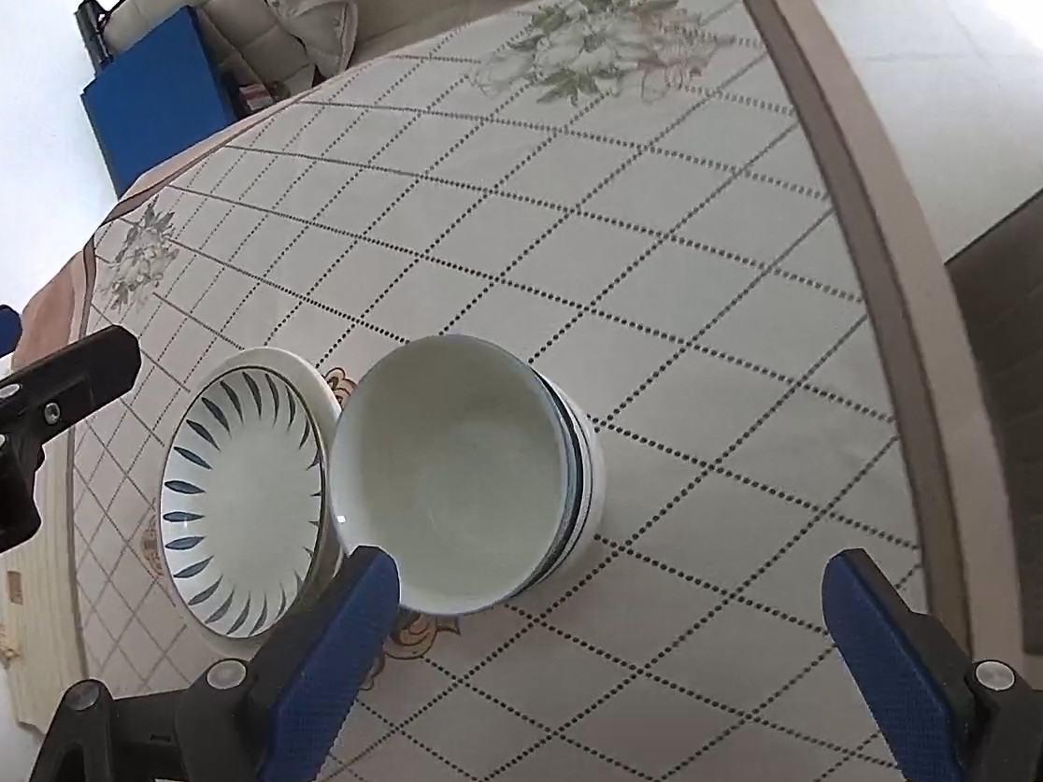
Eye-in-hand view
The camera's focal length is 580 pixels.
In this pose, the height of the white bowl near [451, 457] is 0.094 m.
